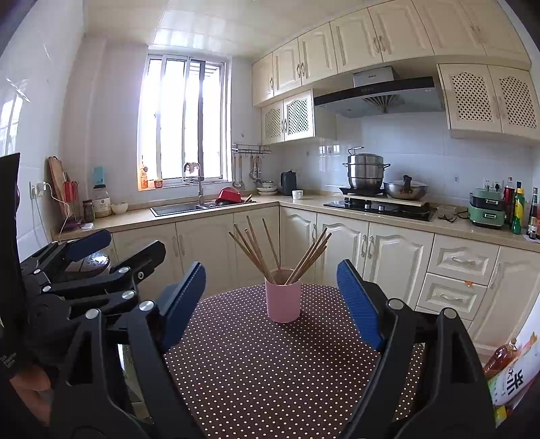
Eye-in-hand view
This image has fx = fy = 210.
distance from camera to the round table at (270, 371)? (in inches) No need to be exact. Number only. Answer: 11
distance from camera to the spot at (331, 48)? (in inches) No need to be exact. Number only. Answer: 48
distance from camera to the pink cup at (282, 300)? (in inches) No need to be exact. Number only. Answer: 16
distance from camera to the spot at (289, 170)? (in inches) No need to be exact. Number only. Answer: 90
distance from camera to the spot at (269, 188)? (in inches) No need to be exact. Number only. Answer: 80
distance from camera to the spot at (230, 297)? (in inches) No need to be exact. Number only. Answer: 21
